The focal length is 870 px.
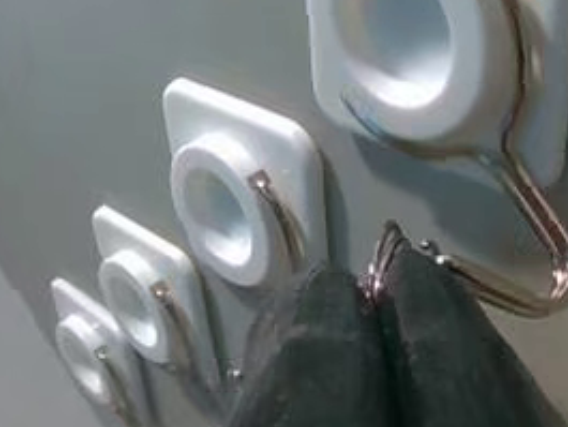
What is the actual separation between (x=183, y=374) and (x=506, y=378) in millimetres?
174

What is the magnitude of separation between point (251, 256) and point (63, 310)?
14.6cm

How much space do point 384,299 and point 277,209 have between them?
0.07 m

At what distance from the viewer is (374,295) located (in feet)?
0.29

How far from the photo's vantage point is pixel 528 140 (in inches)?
4.28

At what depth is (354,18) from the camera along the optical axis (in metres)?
0.11

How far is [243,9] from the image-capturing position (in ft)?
0.50

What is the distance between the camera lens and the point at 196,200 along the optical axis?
17.6 cm

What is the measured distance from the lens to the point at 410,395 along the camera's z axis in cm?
7.2

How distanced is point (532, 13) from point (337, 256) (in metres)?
0.07

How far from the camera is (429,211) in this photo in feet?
0.44

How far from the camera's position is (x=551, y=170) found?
110 millimetres

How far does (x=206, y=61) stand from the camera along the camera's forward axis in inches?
6.62

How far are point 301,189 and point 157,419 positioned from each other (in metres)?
0.14

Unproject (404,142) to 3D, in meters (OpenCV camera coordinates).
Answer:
(0.017, -0.010, 0.120)

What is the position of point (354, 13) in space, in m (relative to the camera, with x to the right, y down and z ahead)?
(0.009, -0.026, 0.114)

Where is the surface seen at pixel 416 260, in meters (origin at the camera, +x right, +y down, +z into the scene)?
(0.014, 0.005, 0.090)
